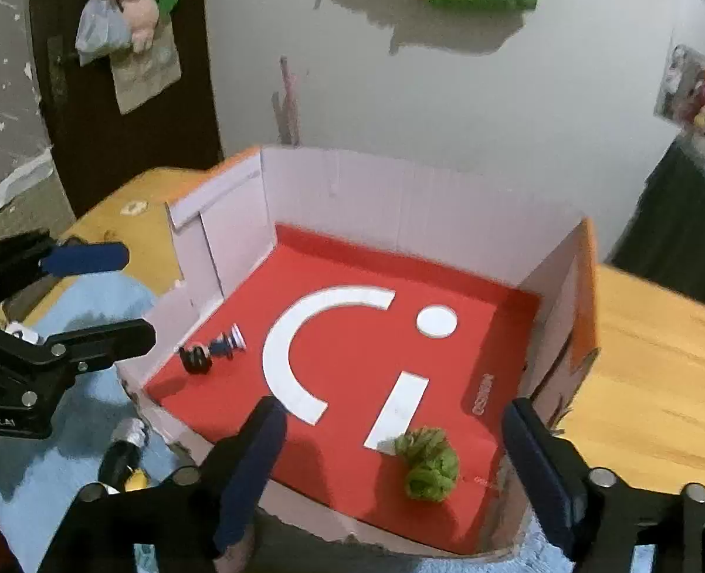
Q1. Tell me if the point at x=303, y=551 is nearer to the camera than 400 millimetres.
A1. Yes

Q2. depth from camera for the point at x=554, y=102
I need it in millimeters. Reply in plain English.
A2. The camera is separated from the point at x=554, y=102 by 906 millimetres.

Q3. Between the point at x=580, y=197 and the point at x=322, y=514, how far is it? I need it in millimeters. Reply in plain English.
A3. A string stretched from the point at x=322, y=514 to the point at x=580, y=197 would measure 1275 millimetres.

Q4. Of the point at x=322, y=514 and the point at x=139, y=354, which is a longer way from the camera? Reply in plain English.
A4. When the point at x=322, y=514 and the point at x=139, y=354 are compared by camera distance, the farther is the point at x=322, y=514.

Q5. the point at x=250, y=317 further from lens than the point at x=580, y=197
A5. No

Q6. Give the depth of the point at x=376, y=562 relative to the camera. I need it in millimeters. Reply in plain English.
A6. Along the camera's viewing axis, the point at x=376, y=562 is 159 millimetres out.

